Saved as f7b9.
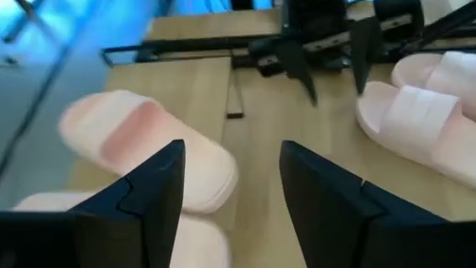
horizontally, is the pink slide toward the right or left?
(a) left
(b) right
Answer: b
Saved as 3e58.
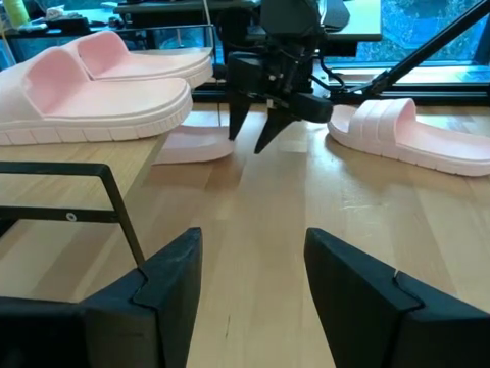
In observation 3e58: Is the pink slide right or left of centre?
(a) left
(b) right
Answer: a
